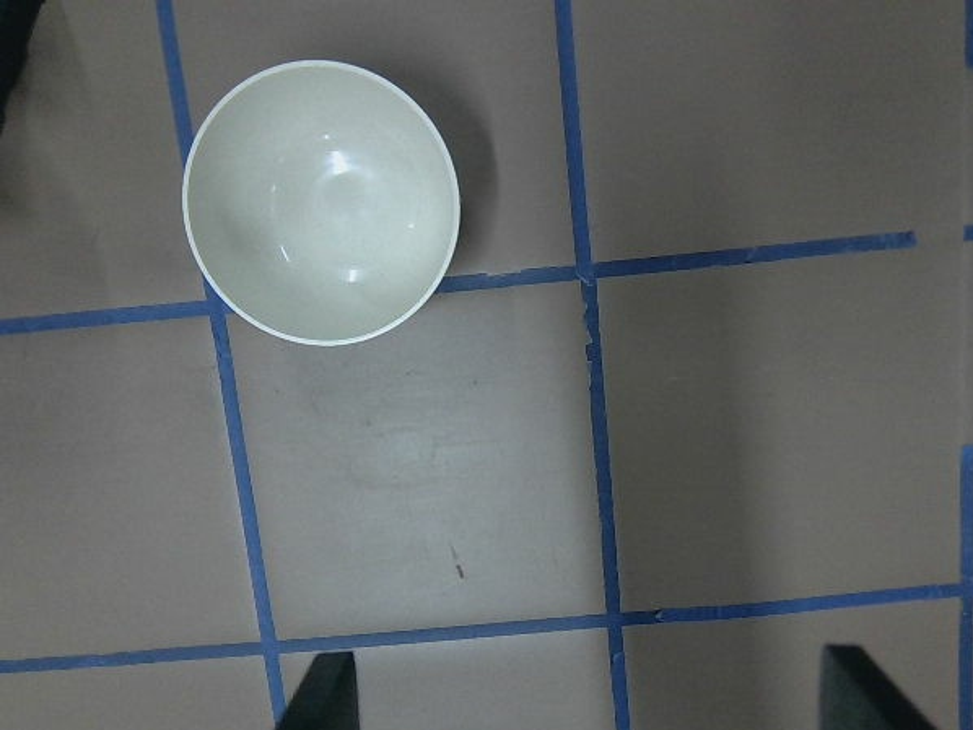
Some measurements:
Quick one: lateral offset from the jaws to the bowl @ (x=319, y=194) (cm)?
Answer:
left by 14 centimetres
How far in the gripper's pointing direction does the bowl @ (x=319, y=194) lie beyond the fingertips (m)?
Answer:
roughly 0.33 metres
